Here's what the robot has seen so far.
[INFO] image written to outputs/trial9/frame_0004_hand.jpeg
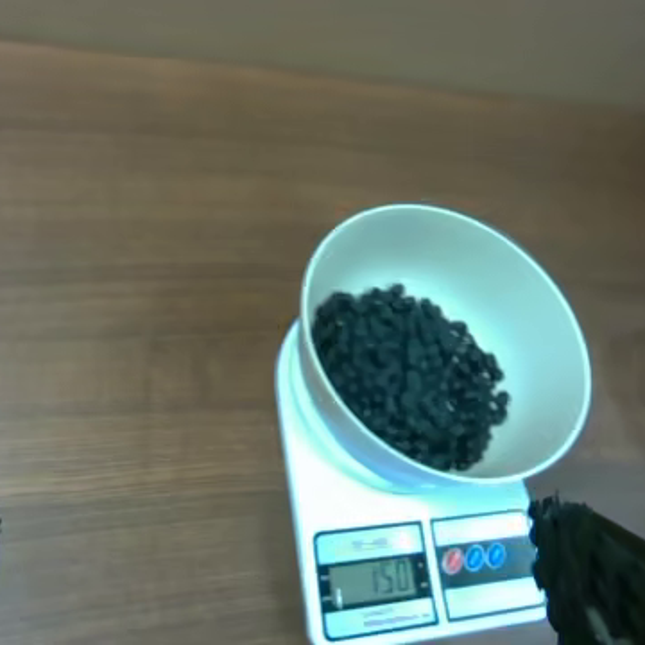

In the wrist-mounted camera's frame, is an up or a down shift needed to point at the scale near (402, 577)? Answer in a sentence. For the jaws to point directly at the scale near (402, 577), the camera frame direction is down.
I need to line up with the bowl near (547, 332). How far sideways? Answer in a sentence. For the fingers to line up with the bowl near (547, 332), the hand should shift 0.161 meters to the right.
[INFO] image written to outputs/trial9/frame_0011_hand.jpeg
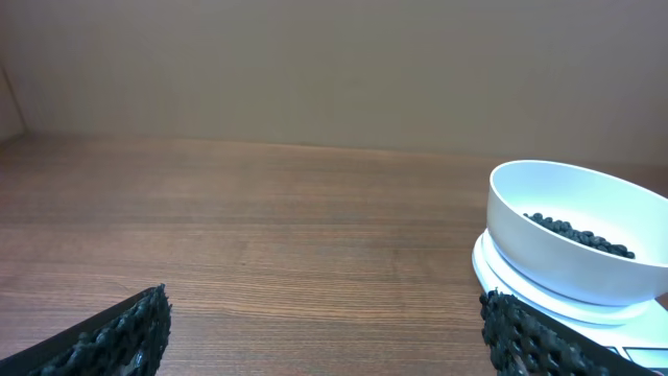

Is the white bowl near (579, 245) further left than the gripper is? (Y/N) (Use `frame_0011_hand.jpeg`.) N.
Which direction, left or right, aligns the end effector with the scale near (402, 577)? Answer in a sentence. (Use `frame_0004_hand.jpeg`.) With respect to the fingers, the scale near (402, 577) is located on the right.
